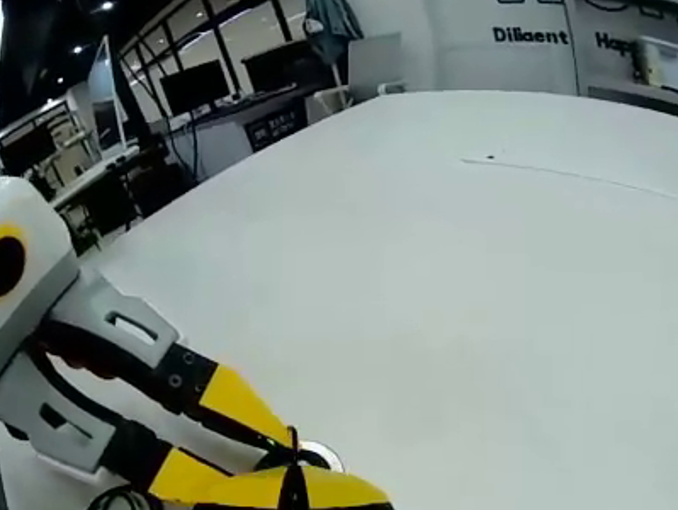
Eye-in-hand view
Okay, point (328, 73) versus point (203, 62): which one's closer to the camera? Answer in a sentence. Depth-wise, of point (328, 73) and point (203, 62), the nearer is point (328, 73).
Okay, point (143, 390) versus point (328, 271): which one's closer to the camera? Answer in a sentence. Depth-wise, of point (143, 390) and point (328, 271), the nearer is point (143, 390).
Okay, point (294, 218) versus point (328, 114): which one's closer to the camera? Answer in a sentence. Depth-wise, of point (294, 218) and point (328, 114), the nearer is point (294, 218).
